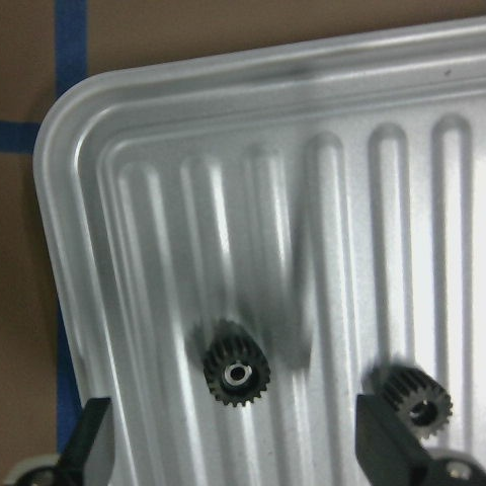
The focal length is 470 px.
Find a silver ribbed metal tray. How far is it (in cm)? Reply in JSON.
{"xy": [315, 192], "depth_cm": 15.6}
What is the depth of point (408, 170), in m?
0.154
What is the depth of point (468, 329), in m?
0.167
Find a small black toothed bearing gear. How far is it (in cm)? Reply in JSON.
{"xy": [237, 369], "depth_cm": 16.2}
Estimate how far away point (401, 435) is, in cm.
12.1
